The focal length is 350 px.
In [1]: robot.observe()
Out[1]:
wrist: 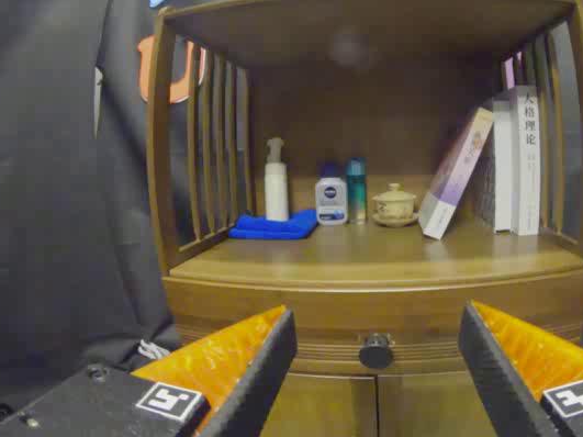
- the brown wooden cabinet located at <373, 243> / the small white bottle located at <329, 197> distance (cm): 18
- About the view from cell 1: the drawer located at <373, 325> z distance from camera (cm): 38
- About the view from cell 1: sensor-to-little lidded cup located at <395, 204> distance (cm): 62
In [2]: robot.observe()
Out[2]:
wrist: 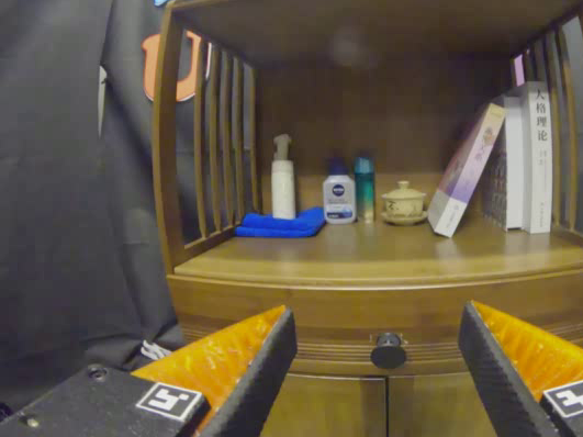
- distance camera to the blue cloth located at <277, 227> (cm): 60
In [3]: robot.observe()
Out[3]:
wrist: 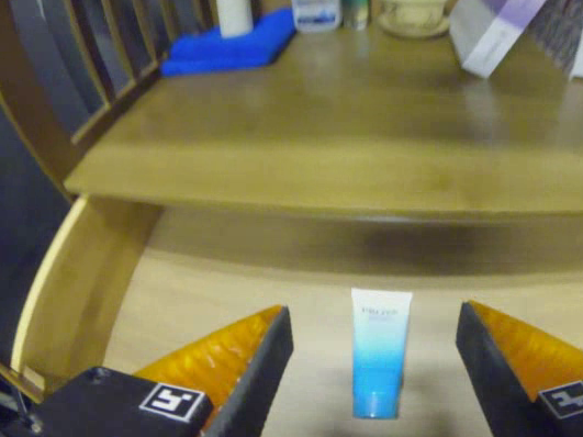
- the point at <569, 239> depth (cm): 25
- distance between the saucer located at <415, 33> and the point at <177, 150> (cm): 29
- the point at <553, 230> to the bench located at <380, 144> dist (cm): 20
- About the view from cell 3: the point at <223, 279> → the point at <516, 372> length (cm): 26
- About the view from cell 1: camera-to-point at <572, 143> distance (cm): 71
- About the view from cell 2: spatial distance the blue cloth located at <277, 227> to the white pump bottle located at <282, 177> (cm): 14
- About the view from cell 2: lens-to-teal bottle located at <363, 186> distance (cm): 67
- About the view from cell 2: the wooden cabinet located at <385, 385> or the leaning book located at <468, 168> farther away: leaning book
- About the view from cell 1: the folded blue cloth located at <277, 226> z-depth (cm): 61
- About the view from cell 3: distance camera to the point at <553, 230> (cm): 26
